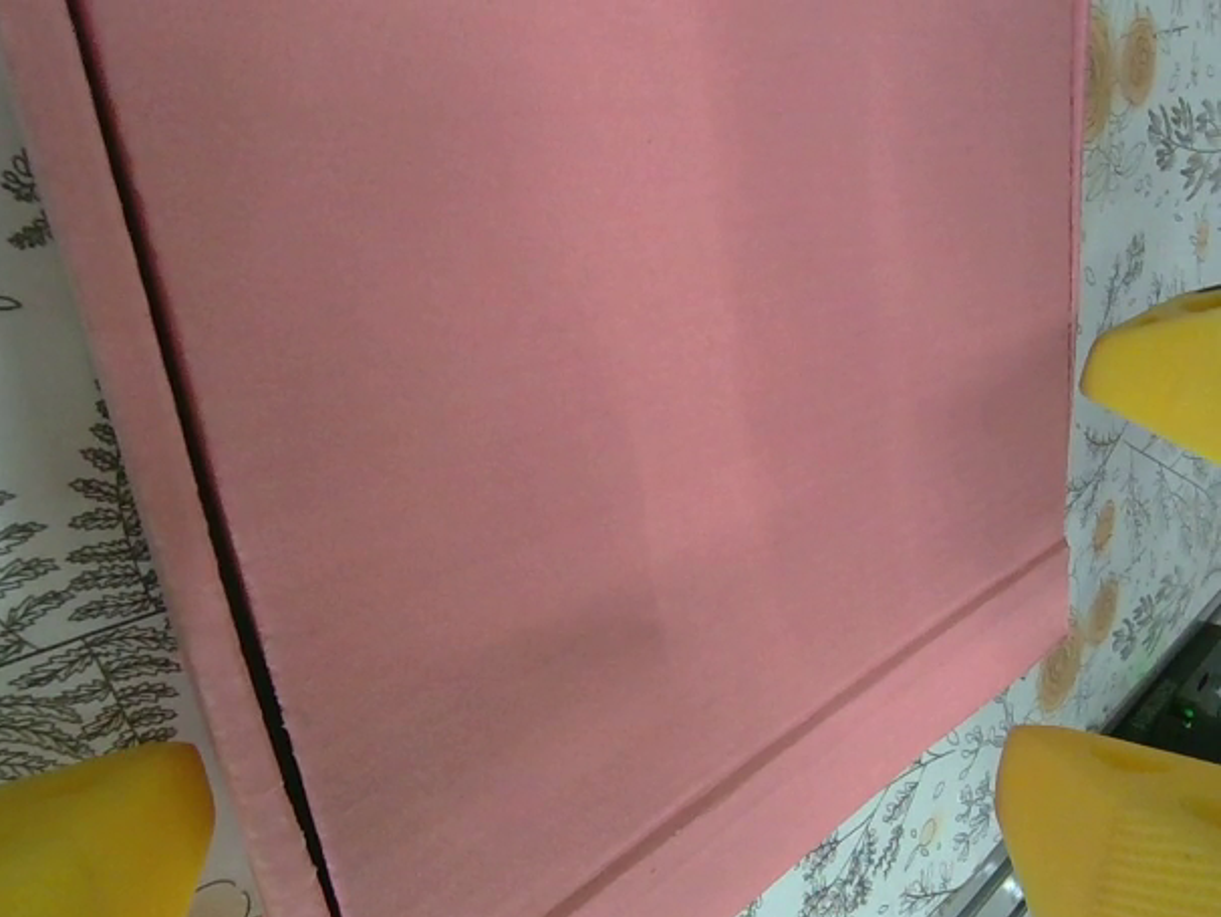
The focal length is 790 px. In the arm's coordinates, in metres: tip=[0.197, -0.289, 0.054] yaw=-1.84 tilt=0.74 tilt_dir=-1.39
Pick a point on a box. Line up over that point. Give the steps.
Box: pixel (597, 404)
Where the gripper would land: (552, 744)
Error right in the picture ≈ 0.008 m
Error up in the picture ≈ 0.043 m
Picture right, in the arm's axes = (cos(yaw), sin(yaw)) = (cos(-1.84), sin(-1.84)) = (-0.266, -0.964)
Picture up, in the arm's axes = (-sin(yaw), cos(yaw)) = (0.964, -0.266)
Move = error right · picture right + error up · picture up = 0.008 · (-0.266, -0.964) + 0.043 · (0.964, -0.266) = (0.039, -0.019) m
Goal = tip + move = (0.197, -0.289) + (0.039, -0.019) = (0.236, -0.308) m
Length of the move = √(0.039² + (-0.019)²) = 0.043 m
Lined up before the move (within 0.02 m)? 0.043 ≥ 0.02, so no
